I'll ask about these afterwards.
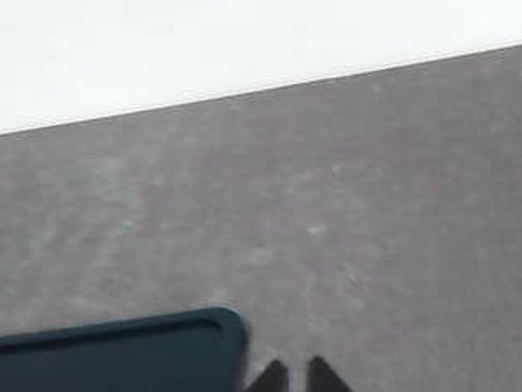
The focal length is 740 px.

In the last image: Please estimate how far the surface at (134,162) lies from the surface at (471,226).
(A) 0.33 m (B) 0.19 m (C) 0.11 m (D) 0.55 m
(A)
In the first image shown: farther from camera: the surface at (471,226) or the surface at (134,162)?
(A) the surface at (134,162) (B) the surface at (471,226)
(A)
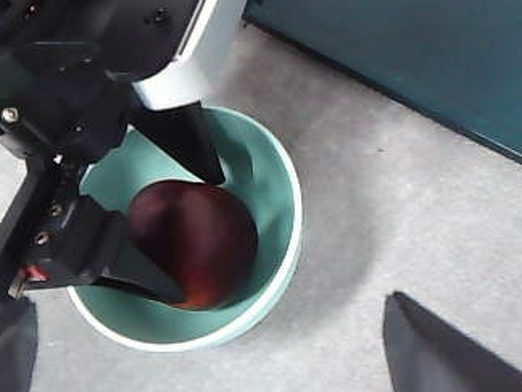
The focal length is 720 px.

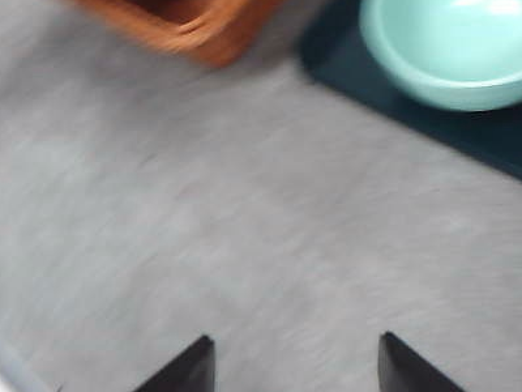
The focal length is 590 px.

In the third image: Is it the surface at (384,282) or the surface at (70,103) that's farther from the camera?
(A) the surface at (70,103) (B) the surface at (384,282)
(A)
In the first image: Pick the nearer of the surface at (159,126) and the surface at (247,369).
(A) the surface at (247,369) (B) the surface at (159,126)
(A)
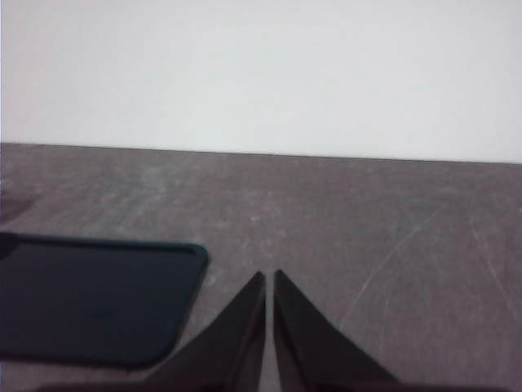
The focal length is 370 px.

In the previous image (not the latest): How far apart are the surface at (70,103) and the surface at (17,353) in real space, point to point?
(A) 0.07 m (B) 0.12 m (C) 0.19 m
(C)
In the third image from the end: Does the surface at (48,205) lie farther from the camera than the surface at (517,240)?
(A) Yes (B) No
(B)
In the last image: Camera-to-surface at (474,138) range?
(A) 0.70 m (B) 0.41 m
(A)
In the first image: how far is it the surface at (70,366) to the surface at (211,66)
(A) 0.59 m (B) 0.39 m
(B)
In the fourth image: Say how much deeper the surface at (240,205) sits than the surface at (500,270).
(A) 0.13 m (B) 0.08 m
(A)
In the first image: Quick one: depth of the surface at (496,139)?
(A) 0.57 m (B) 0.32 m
(A)
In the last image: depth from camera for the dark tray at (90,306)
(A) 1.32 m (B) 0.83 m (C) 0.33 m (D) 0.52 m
(C)
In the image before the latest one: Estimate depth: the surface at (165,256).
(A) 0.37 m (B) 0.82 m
(A)
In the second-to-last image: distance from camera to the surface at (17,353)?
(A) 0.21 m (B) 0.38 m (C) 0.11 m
(B)
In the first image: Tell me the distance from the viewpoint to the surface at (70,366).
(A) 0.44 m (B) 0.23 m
(A)
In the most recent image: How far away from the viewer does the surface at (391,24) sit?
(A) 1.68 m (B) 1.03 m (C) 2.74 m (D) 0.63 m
(D)
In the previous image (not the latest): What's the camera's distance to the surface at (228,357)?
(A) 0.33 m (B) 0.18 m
(A)
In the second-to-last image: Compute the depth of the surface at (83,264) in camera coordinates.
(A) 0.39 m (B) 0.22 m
(A)
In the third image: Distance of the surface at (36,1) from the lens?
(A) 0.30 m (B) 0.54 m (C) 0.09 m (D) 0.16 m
(B)
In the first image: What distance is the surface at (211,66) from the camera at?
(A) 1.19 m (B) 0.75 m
(B)
